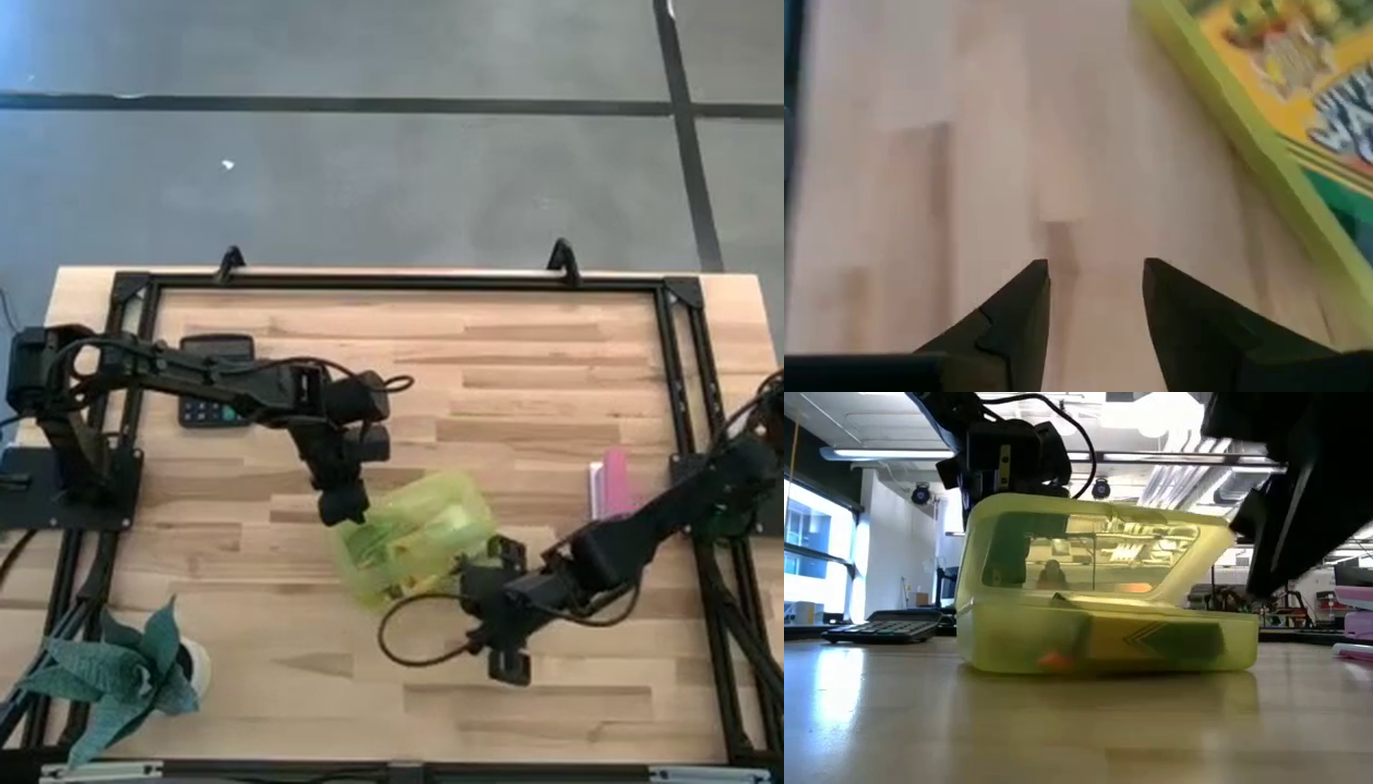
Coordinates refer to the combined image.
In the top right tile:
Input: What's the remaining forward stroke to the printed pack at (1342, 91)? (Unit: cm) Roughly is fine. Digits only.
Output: 6
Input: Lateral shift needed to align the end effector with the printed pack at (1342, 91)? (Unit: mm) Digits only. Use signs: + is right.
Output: 97
